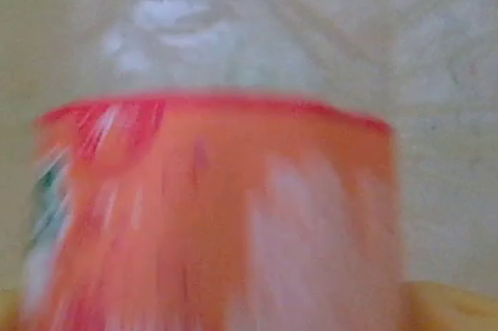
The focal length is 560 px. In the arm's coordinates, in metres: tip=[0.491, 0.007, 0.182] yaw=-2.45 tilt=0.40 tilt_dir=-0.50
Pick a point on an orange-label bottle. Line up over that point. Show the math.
Orange-label bottle: at (220, 244)
Where the gripper would land: (219, 312)
Gap right in the image ≈ 0.003 m
Gap up in the image ≈ 0.018 m
Image right, in the arm's axes = (cos(yaw), sin(yaw)) = (cos(-2.45), sin(-2.45)) = (-0.770, -0.638)
Image up, in the arm's axes = (-sin(yaw), cos(yaw)) = (0.638, -0.770)
Move = gap right × image right + gap up × image up = 0.003 × (-0.770, -0.638) + 0.018 × (0.638, -0.770) = (0.009, -0.016) m
New position = tip + move = (0.491, 0.007) + (0.009, -0.016) = (0.500, -0.009) m
Distance to move = √(0.009² + (-0.016)²) = 0.018 m
Lined up already (within 0.02 m)? 0.018 < 0.02, so yes
